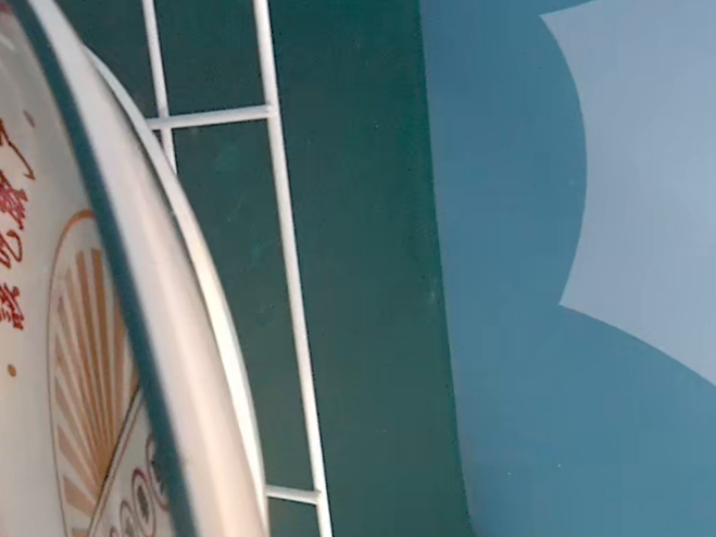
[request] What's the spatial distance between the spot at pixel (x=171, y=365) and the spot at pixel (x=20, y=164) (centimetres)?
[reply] ~10.9 cm
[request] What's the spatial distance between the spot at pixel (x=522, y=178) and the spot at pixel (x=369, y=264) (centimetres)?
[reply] ~14.6 cm
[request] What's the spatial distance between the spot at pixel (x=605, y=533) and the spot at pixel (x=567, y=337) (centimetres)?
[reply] ~16.5 cm
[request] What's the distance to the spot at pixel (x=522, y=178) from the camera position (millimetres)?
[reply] ~578 mm
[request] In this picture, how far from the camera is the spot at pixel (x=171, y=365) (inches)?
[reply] ~2.9 in
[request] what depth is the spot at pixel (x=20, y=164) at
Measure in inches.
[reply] ~6.3 in
